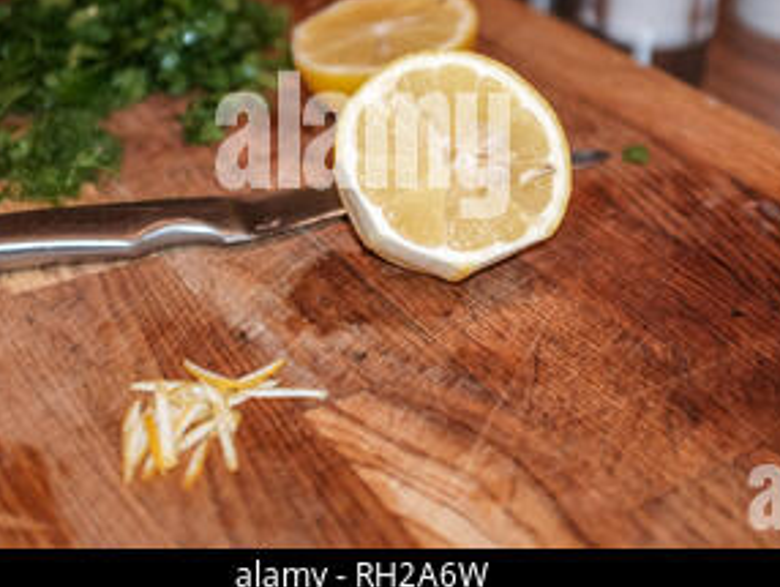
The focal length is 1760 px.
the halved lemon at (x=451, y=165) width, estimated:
6.2 centimetres
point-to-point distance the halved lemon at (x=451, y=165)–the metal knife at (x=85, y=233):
9.6 centimetres
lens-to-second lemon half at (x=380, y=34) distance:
53.5 centimetres
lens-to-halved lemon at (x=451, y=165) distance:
45.2 centimetres
